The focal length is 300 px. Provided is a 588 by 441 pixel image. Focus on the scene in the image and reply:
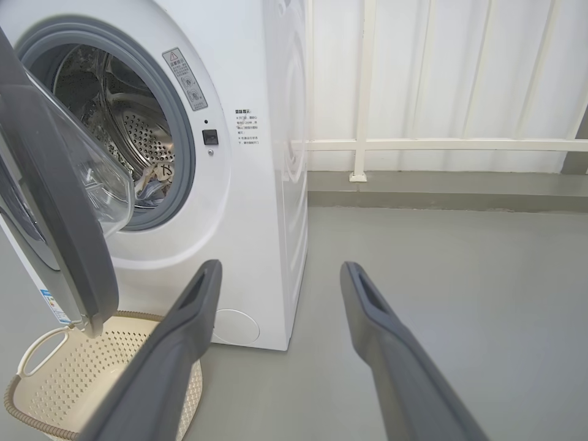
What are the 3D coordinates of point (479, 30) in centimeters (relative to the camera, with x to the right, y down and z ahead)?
(59.2, -60.5, 96.6)

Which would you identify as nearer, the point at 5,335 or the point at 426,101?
the point at 5,335

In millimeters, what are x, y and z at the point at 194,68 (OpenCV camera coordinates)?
(-129, -197, 376)

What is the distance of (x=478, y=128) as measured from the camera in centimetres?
110.1

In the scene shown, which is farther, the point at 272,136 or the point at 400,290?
the point at 400,290

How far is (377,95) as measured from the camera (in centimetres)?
108.9

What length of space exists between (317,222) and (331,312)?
0.43 m

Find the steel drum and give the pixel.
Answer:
[137, 131]

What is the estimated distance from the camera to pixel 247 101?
1.237ft

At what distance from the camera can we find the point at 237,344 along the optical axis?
1.940 ft

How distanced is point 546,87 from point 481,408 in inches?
41.65

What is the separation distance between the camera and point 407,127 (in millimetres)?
1129

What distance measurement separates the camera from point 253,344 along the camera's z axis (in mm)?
584

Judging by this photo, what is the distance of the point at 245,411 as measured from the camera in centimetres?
49.9

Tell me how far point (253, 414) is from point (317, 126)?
942 mm

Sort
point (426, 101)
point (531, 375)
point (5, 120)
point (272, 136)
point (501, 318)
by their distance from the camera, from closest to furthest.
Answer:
point (5, 120) < point (272, 136) < point (531, 375) < point (501, 318) < point (426, 101)

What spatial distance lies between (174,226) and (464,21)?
1.08 m

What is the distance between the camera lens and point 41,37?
1.176 ft
